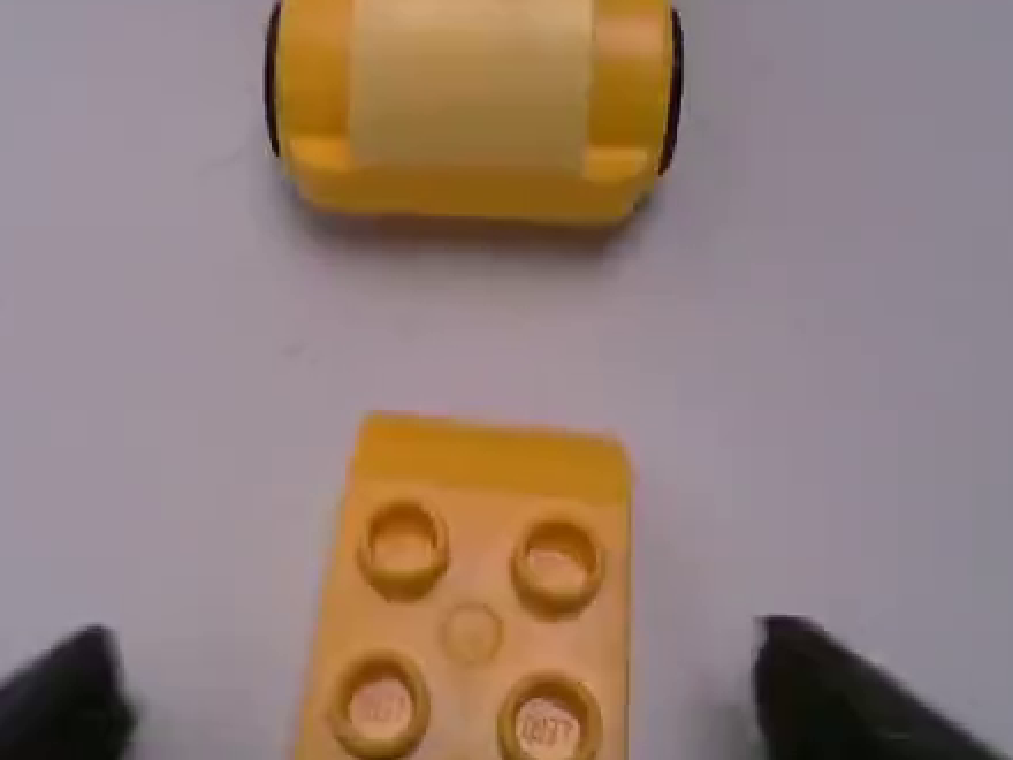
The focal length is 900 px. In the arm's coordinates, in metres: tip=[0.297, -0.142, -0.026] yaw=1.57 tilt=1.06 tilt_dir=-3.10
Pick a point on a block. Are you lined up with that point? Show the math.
Block: at (470, 639)
Spot straight below the gripper: (443, 671)
Error right in the image: about 0.004 m
Error up in the image: about 0.000 m
Image right, in the arm's axes = (cos(yaw), sin(yaw)) = (cos(1.57), sin(1.57)) = (0.001, 1.000)
Image up, in the arm's axes = (-sin(yaw), cos(yaw)) = (-1.000, 0.001)
Move = error right * image right + error up * image up = 0.004 * (0.001, 1.000) + 0.000 * (-1.000, 0.001) = (0.000, 0.004) m
Target = tip + move = (0.297, -0.142) + (0.000, 0.004) = (0.297, -0.138) m
Distance to move = sqrt(0.000^2 + 0.004^2) = 0.004 m
Lined up (within 0.02 m)? 0.004 < 0.02, so yes
